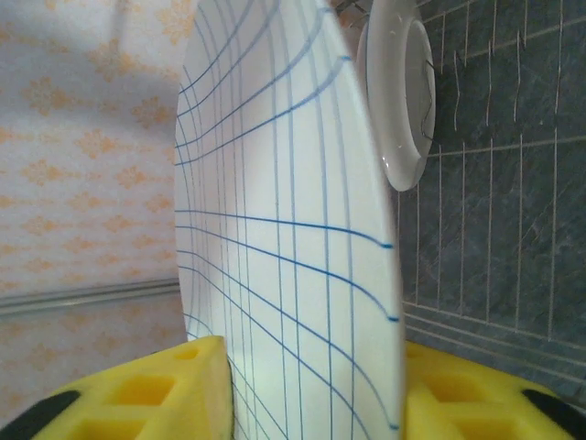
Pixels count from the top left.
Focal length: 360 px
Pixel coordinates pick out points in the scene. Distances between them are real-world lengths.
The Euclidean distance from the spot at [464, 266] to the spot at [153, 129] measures 18.5 inches.
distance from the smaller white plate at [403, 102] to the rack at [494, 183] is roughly 7.0 inches
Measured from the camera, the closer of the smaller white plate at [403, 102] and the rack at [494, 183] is the smaller white plate.
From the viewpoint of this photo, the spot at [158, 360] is 2.9 inches away.
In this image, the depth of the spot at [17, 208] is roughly 22.2 inches.
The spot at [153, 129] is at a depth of 20.9 inches.
